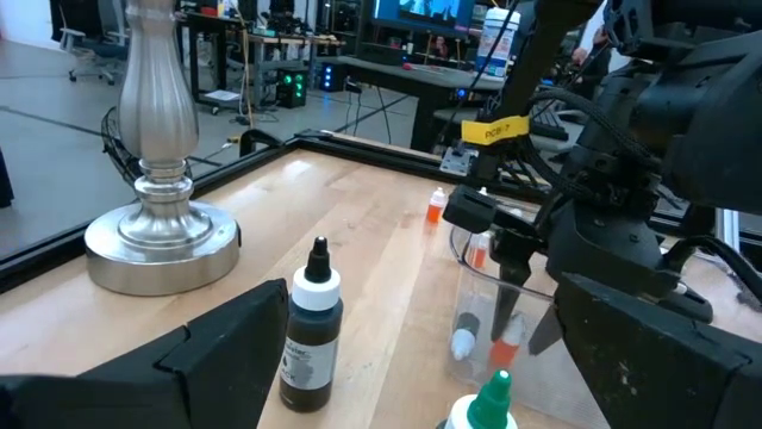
Prompt: Relative to my fingertips, how far to the side is the dark bottle at (x=316, y=305) (m)?
Response: About 0.049 m left.

Prompt: Forward distance along the gripper's axis, fingertips to the dark bottle at (x=316, y=305) (m)?
Response: Still 0.092 m.

Prompt: To aim at the dark bottle at (x=316, y=305), must I shift up or down in what my camera sees?
Response: Direction: down.

